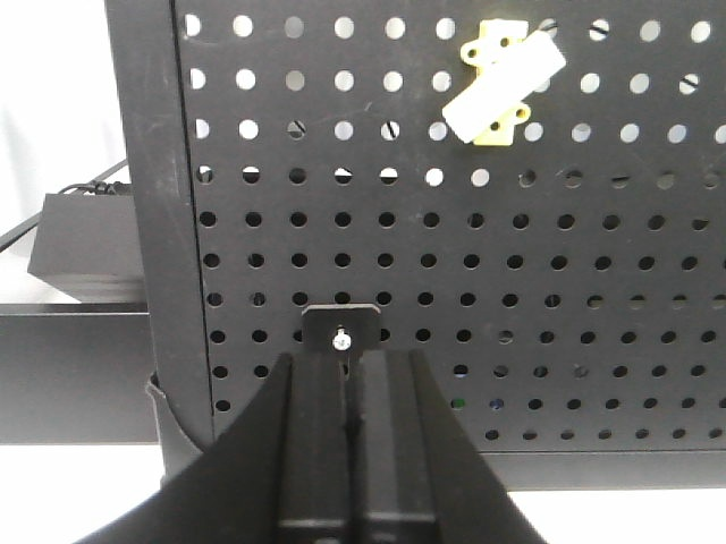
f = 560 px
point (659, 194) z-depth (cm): 19.2
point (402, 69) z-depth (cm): 17.6
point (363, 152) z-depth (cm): 18.5
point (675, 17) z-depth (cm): 17.3
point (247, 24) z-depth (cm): 17.3
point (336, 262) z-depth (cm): 20.5
